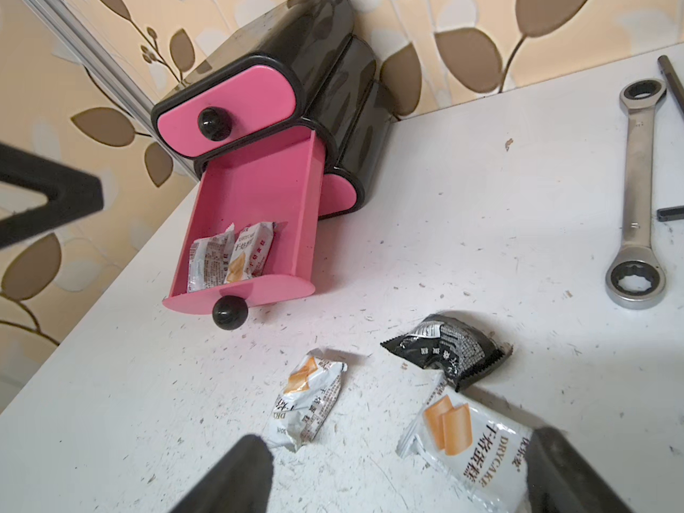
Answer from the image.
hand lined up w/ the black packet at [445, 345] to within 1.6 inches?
No

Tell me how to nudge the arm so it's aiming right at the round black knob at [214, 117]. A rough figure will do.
Left: 7 inches and up: 2 inches

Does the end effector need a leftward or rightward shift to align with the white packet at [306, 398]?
Left

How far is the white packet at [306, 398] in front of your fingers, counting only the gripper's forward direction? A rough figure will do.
Approximately 6 inches

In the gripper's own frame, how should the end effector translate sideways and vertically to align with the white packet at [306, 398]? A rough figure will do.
Left: 3 inches and down: 5 inches

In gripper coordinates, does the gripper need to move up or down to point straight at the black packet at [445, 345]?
Down

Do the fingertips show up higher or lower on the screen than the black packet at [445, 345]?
Lower

